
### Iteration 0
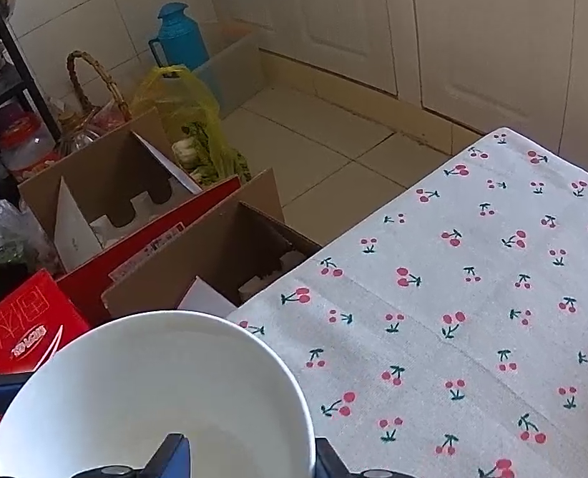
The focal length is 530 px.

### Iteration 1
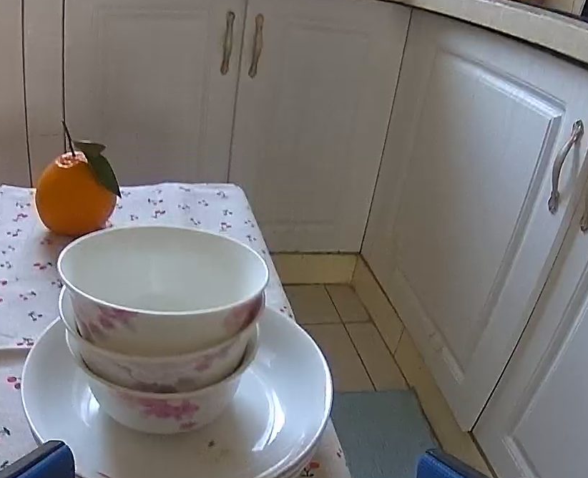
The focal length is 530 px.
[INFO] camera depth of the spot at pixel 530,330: 0.798 meters
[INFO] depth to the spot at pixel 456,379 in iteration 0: 0.258 meters
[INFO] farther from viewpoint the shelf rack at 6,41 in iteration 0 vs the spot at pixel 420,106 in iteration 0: the spot at pixel 420,106 in iteration 0
